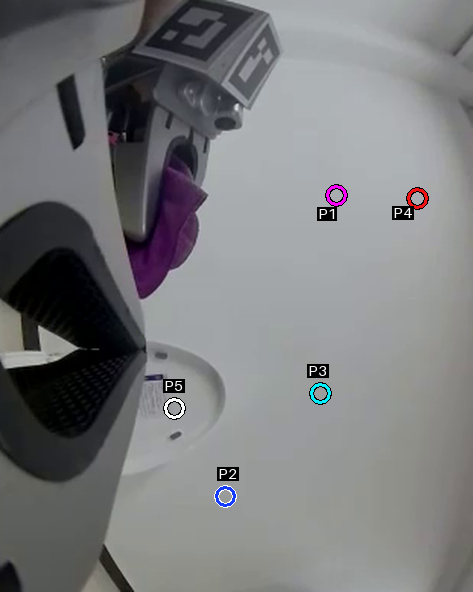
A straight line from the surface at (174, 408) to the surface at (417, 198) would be 134.0 cm long.
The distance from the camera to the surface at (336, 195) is 84.4 cm.
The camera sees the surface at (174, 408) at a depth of 67.9 cm.
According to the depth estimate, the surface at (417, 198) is 87.3 cm from the camera.
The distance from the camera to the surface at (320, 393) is 76.3 cm.
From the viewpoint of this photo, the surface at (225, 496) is 73.1 cm away.
